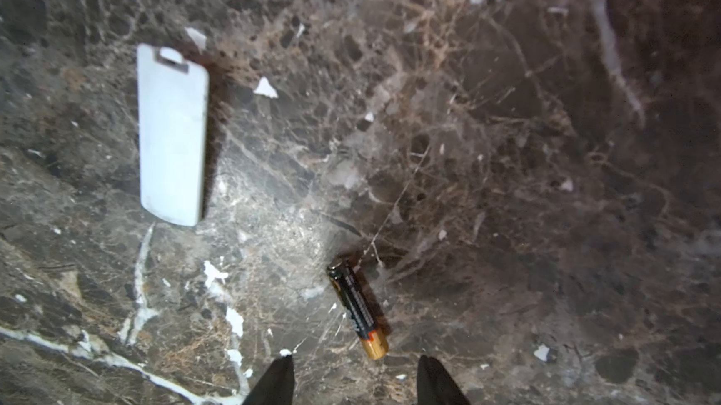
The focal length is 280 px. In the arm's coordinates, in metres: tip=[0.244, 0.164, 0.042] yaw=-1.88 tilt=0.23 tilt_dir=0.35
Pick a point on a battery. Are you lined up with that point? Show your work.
Battery: pixel (357, 307)
Going straight down, the gripper lands at: (357, 329)
Gap right in the picture ≈ 0.000 m
Gap up in the picture ≈ 0.009 m
Picture right, in the arm's axes = (cos(yaw), sin(yaw)) = (cos(-1.88), sin(-1.88)) = (-0.304, -0.953)
Picture up, in the arm's axes = (-sin(yaw), cos(yaw)) = (0.953, -0.304)
Move = gap right × picture right + gap up × picture up = 0.000 × (-0.304, -0.953) + 0.009 × (0.953, -0.304) = (0.009, -0.003) m
New position = tip + move = (0.244, 0.164) + (0.009, -0.003) = (0.253, 0.161) m
Distance to move = √(0.009² + (-0.003)²) = 0.009 m
Lined up (within 0.02 m)? 0.009 < 0.02, so yes
